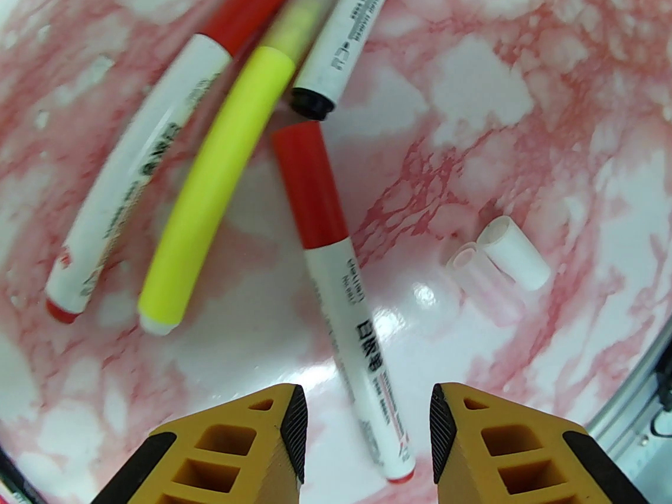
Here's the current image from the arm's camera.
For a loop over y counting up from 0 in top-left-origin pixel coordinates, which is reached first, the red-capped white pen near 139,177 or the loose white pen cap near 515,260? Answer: the red-capped white pen
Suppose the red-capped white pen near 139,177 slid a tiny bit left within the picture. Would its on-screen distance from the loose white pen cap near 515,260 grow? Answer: yes
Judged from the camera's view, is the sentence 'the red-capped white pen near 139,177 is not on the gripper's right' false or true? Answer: true
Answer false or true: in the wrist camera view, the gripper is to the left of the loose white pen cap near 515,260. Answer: true
